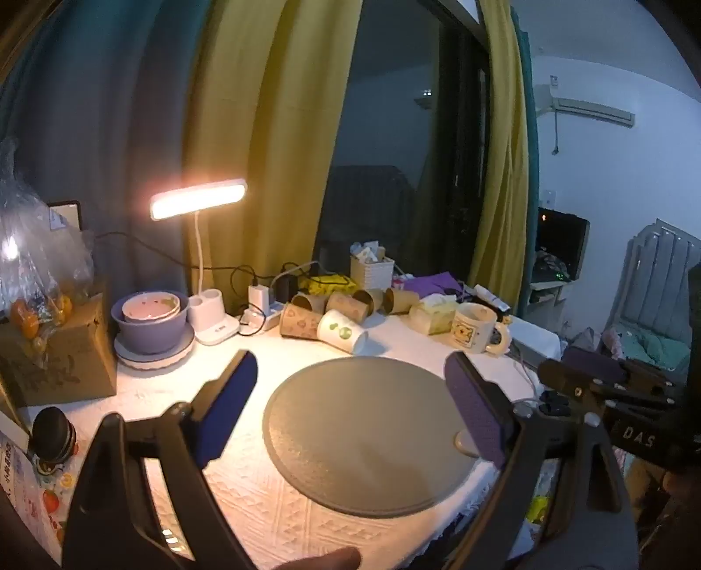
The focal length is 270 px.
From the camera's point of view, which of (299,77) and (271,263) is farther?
(271,263)

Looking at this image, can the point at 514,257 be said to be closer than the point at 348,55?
No

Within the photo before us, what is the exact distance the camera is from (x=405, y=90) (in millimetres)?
1019

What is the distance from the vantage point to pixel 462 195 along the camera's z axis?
1189mm

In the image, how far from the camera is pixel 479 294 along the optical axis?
28.48 inches

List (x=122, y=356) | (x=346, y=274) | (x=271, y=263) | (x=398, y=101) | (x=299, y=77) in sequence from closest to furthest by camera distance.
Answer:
(x=122, y=356) → (x=299, y=77) → (x=271, y=263) → (x=346, y=274) → (x=398, y=101)

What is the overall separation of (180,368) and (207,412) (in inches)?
16.30

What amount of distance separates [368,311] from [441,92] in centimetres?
124.2

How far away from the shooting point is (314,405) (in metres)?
0.367

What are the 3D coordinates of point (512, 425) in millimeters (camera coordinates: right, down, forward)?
(53, 46, 66)

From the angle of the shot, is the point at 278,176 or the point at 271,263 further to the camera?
the point at 271,263

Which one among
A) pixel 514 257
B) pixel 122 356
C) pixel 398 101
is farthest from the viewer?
pixel 514 257

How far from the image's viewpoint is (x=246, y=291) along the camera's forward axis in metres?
0.588

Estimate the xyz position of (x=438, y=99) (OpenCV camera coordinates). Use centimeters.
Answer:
(47.3, -97.0, 111.3)

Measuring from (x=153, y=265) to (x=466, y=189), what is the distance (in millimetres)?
1301

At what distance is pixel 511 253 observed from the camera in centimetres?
115.8

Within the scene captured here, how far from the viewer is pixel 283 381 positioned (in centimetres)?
41.2

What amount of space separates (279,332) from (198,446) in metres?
0.480

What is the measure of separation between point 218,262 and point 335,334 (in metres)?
0.295

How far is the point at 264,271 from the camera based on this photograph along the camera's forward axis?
2.002 feet

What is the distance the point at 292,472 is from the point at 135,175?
553mm

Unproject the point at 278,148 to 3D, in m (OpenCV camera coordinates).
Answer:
(-0.149, -0.286, 0.505)

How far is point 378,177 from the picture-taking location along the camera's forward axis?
106.0 centimetres
